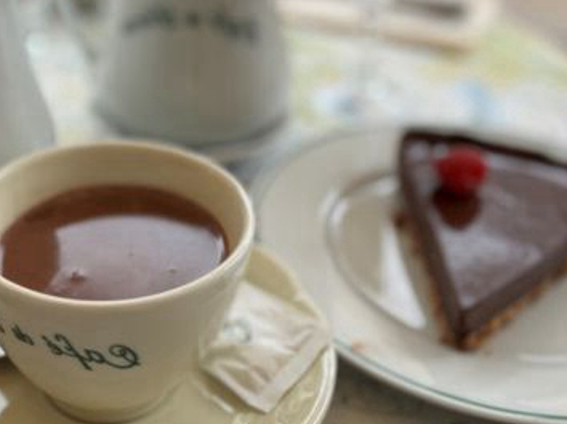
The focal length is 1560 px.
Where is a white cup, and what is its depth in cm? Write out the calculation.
Location: (103, 332)
Opposite edges: (87, 146), (116, 421)
Apparent size = √((116 - 87)² + (421 - 146)²) = 277 px
True size ≈ 9.1 cm
Distance = focal length × true size / apparent size = 1560 × 9.1 / 277 = 51.2 cm
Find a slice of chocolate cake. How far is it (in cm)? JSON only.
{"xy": [495, 224], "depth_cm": 64.6}
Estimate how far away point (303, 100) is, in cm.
78.4
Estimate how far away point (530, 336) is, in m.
0.605
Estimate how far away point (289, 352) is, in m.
0.554
